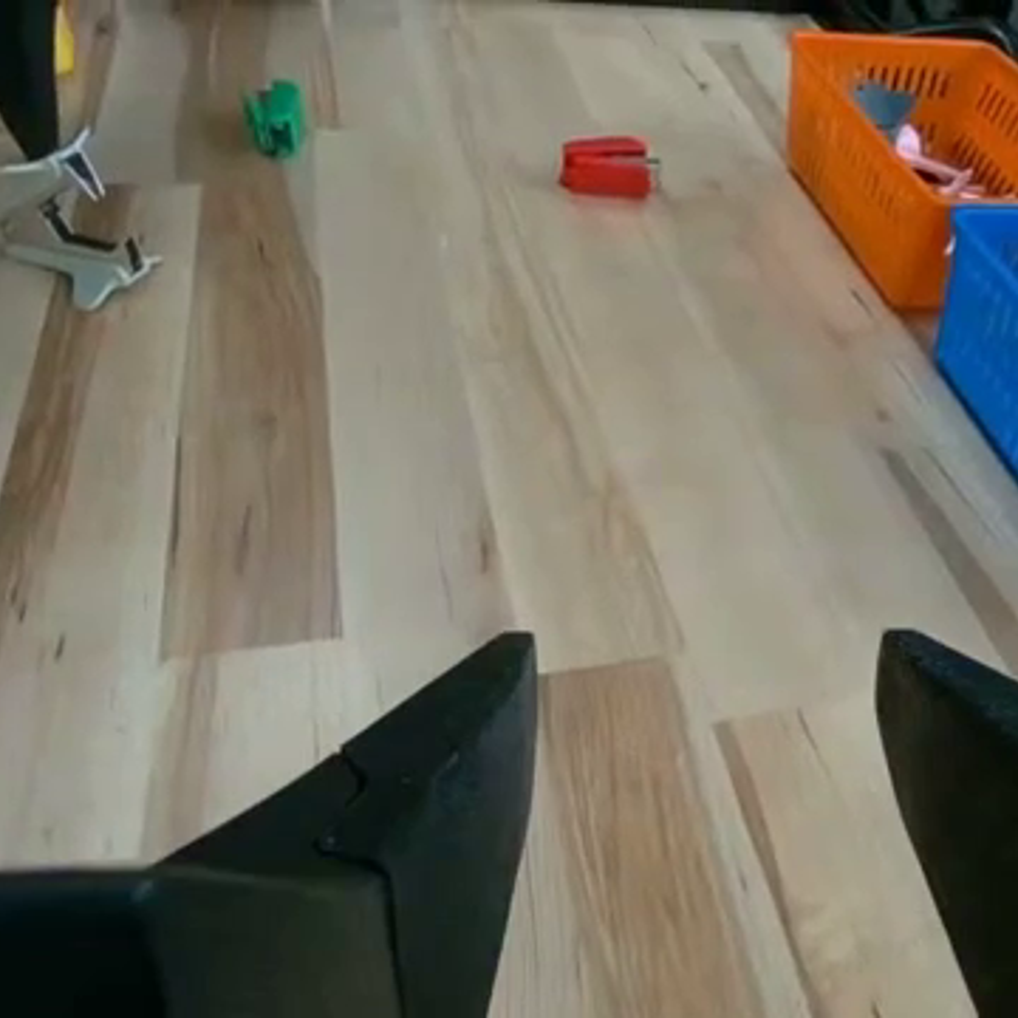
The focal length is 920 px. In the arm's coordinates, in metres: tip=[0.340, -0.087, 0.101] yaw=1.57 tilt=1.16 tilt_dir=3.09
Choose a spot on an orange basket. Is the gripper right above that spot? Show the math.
Orange basket: pixel (991, 117)
Going straight down, the gripper lands at: (622, 989)
Offset right in the image ≈ 0.171 m
Offset up in the image ≈ 0.385 m
Image right, in the arm's axes = (cos(yaw), sin(yaw)) = (cos(1.57), sin(1.57)) = (0.001, 1.000)
Image up, in the arm's axes = (-sin(yaw), cos(yaw)) = (-1.000, 0.001)
Move = offset right × image right + offset up × image up = 0.171 × (0.001, 1.000) + 0.385 × (-1.000, 0.001) = (-0.385, 0.171) m
New position = tip + move = (0.340, -0.087) + (-0.385, 0.171) = (-0.045, 0.084) m
Length of the move = √((-0.385)² + 0.171²) = 0.421 m
Lined up (within 0.02 m)? 0.421 ≥ 0.02, so no
